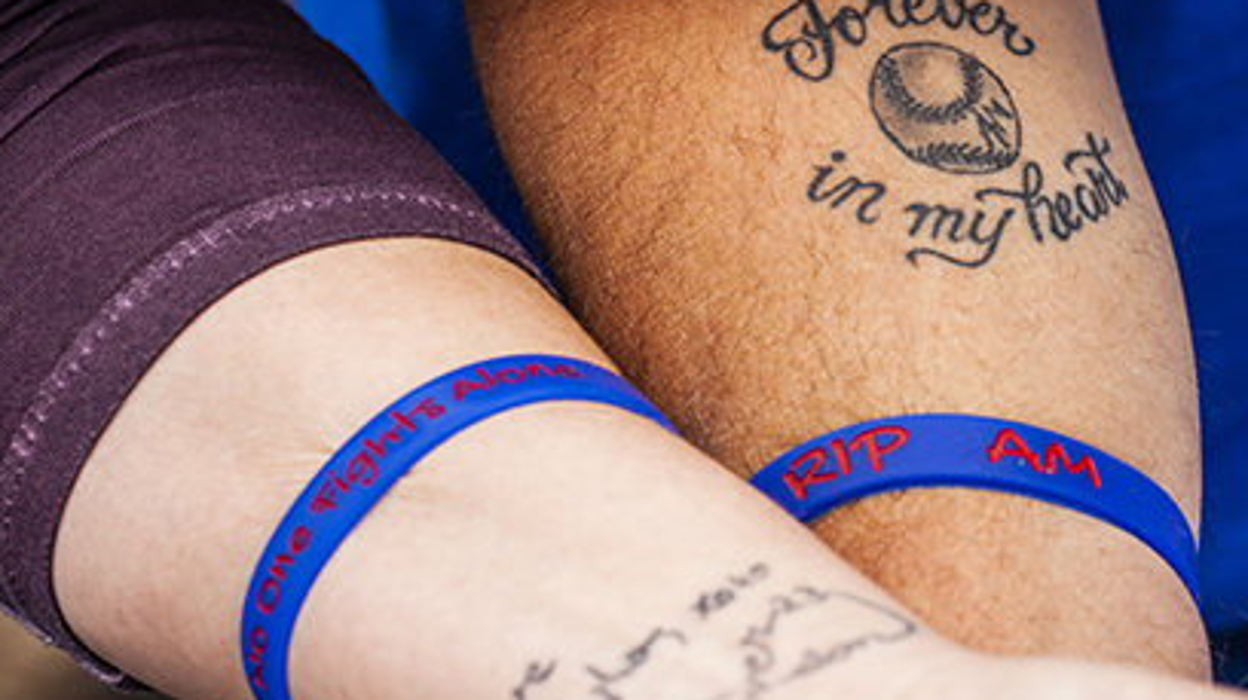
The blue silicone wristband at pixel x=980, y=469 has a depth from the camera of 41.8 centimetres.
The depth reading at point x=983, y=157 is 44.7 centimetres.
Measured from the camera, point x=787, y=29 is 44.9 centimetres away.
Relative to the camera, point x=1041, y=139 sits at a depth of 45.3 centimetres.
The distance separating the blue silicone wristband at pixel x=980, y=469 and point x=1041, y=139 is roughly 6.2 centimetres.
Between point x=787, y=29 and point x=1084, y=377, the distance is 7.4 centimetres.
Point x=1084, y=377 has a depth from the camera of 43.2 centimetres.
